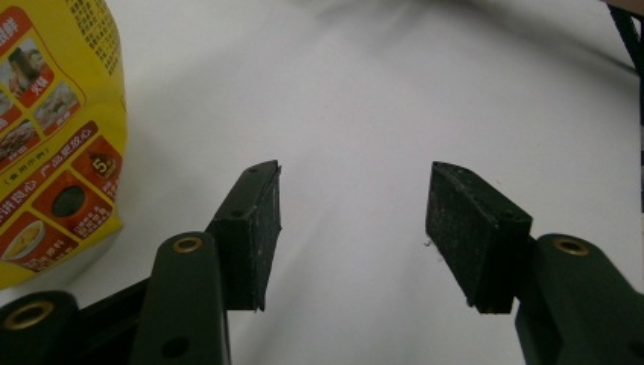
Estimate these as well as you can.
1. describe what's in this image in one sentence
A black two-fingered gripper is held over a plain white surface, with a yellow and red printed food packet partly in view on the left and a bit of something dark at the right edge.
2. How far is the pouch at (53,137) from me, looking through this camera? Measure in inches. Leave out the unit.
4.2
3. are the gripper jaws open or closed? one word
Open
